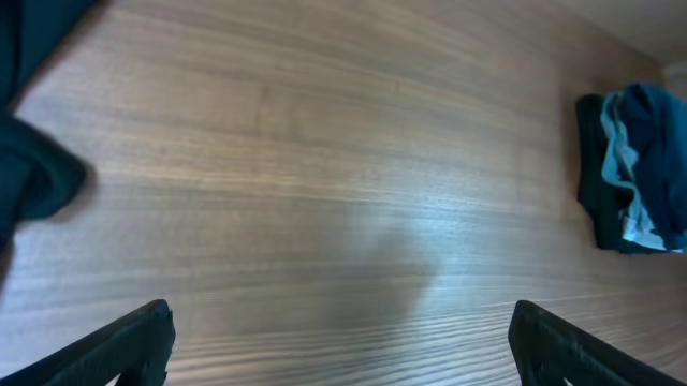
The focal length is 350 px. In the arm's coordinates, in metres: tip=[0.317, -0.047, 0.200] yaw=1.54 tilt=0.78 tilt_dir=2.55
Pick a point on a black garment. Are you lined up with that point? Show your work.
Black garment: at (41, 172)
Spot straight below the gripper: (218, 274)
Offset right in the image: about -0.116 m
Offset up in the image: about 0.065 m
Image right, in the arm's axes = (cos(yaw), sin(yaw)) = (cos(1.54), sin(1.54)) = (0.031, 1.000)
Image up, in the arm's axes = (-sin(yaw), cos(yaw)) = (-1.000, 0.031)
Move = offset right * image right + offset up * image up = -0.116 * (0.031, 1.000) + 0.065 * (-1.000, 0.031) = (-0.069, -0.114) m
New position = tip + move = (0.317, -0.047) + (-0.069, -0.114) = (0.248, -0.161) m
Distance to move = sqrt((-0.069)^2 + (-0.114)^2) = 0.133 m
Lined up (within 0.02 m)? 0.133 >= 0.02, so no
